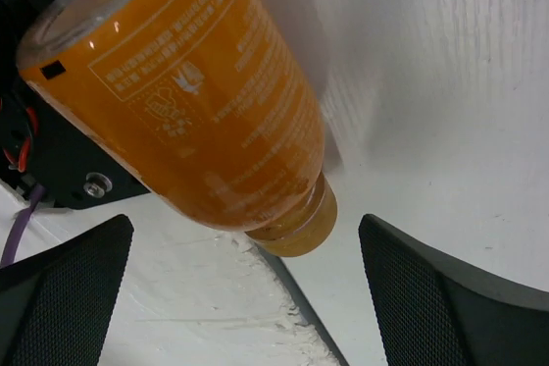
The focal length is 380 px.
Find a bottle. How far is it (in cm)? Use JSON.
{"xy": [161, 55], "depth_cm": 8.0}
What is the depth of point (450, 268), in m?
0.095
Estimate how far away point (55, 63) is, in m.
0.080
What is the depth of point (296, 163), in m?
0.114
